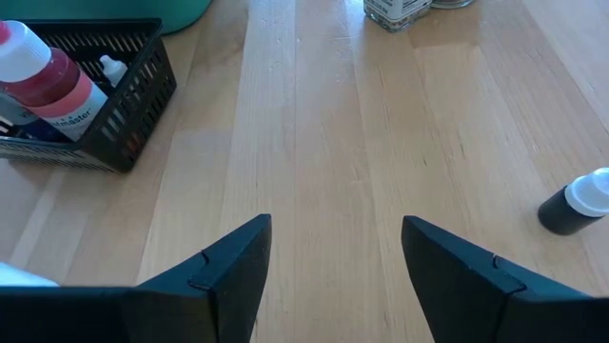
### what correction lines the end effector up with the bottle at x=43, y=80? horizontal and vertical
155 mm left, 47 mm up

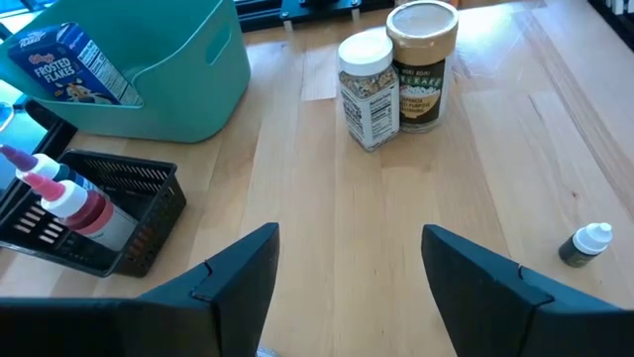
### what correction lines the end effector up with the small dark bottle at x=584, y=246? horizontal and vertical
172 mm right, 61 mm down

